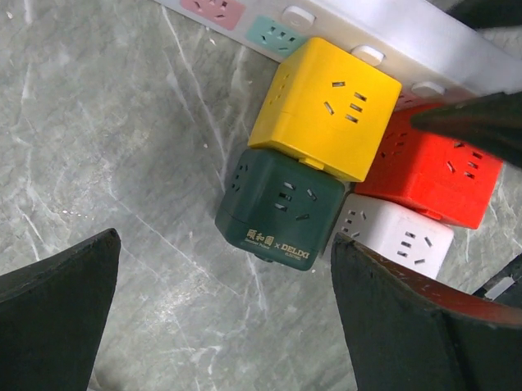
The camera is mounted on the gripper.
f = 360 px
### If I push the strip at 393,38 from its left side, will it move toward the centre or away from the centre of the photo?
away from the centre

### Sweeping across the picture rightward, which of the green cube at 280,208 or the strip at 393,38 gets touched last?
the strip

